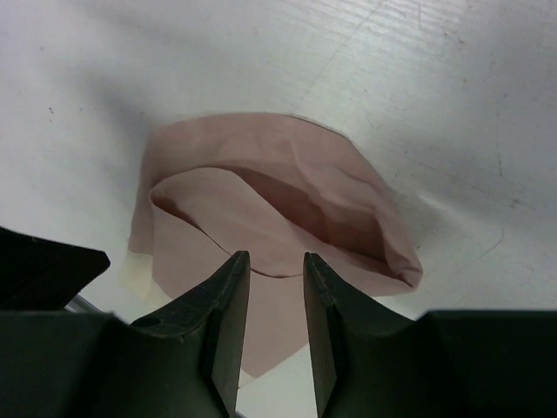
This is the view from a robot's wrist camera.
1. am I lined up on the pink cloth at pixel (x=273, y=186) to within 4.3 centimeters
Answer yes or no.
yes
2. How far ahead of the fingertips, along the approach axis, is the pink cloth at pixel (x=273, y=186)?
7.6 centimeters
